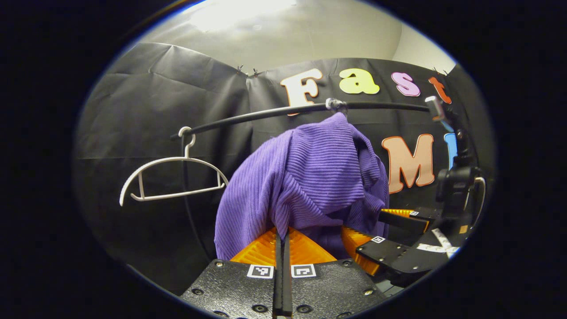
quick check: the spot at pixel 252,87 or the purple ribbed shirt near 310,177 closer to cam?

The purple ribbed shirt near 310,177.

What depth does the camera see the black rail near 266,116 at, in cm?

25.9 cm.

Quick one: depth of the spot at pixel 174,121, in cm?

38.5 cm.

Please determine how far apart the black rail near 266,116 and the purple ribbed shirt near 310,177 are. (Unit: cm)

18.8 cm.

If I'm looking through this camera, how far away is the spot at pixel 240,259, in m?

0.073 m.

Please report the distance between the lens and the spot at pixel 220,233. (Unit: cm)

11.4 cm.

